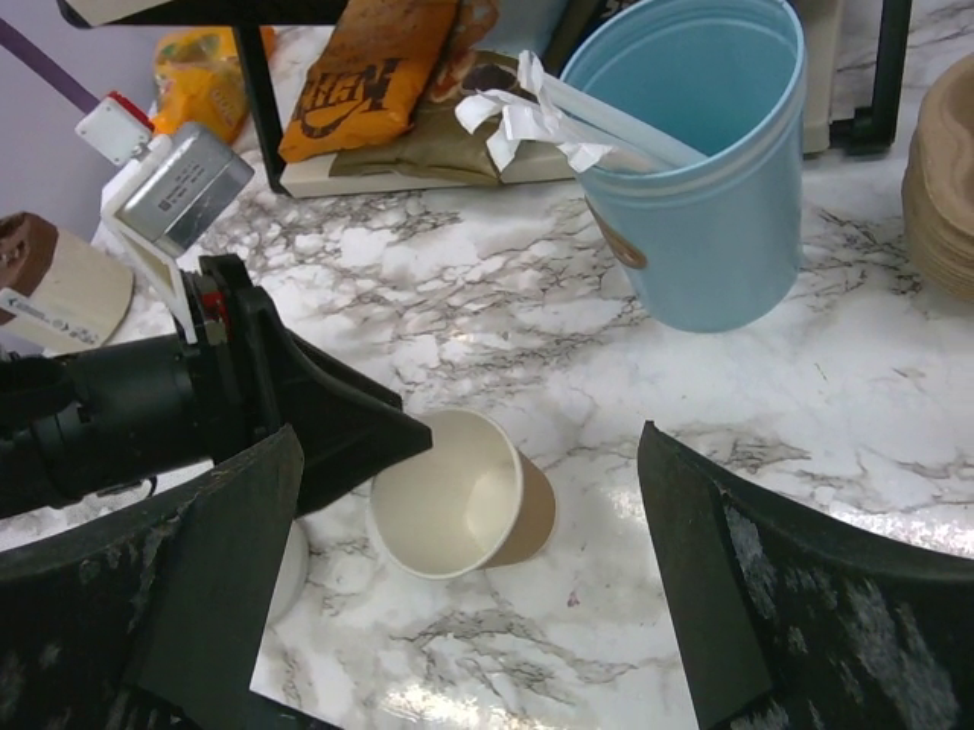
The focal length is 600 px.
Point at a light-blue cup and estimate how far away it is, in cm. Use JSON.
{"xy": [705, 236], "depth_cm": 27.7}
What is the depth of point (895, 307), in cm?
32.8
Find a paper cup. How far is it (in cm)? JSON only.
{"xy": [292, 577], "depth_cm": 41.5}
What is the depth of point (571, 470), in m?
0.375
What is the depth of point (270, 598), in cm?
12.9
